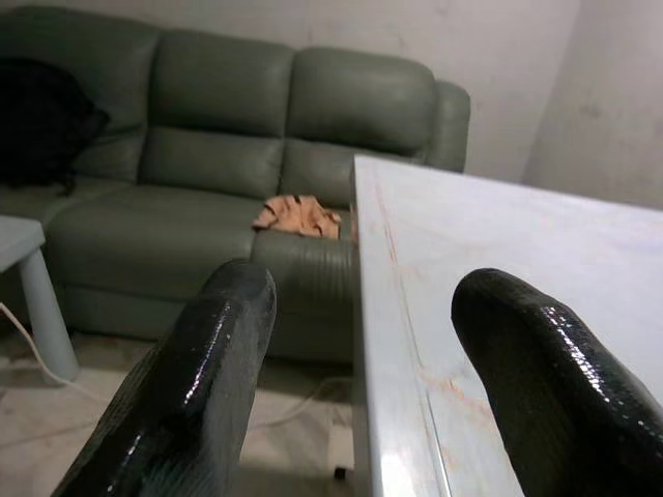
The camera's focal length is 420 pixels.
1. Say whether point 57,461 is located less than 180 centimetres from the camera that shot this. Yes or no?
yes
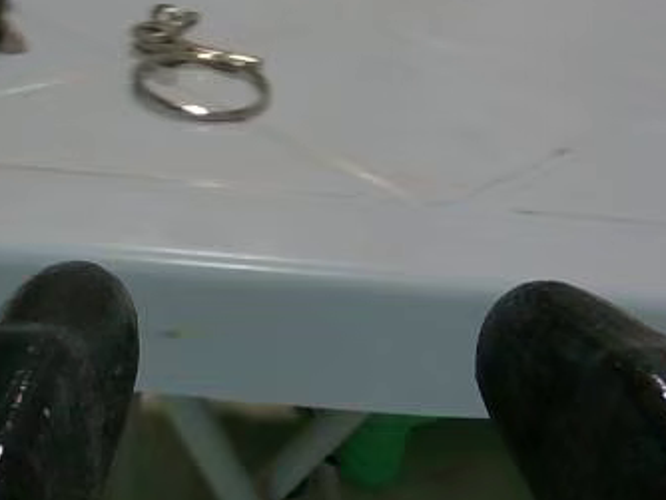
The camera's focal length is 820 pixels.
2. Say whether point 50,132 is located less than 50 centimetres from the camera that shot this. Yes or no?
yes
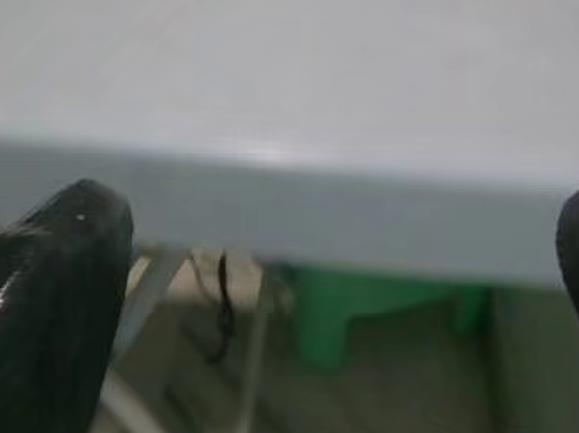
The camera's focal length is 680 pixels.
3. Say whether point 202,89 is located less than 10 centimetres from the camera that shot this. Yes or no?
no
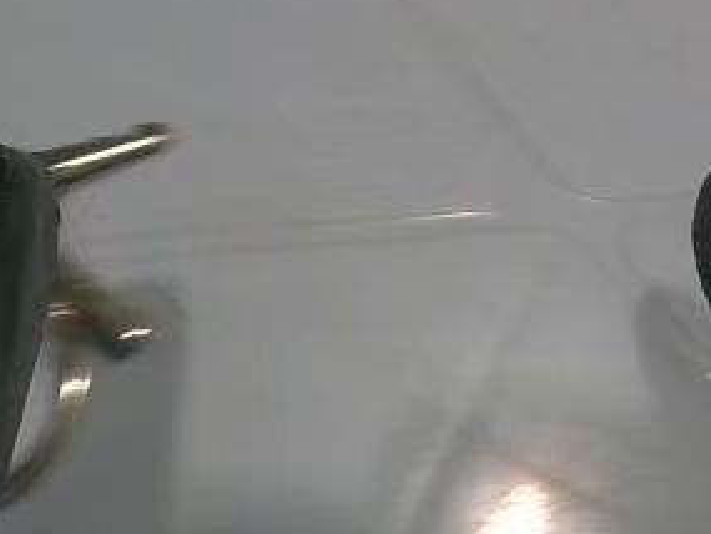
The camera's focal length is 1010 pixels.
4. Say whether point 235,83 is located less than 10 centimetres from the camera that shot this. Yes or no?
no
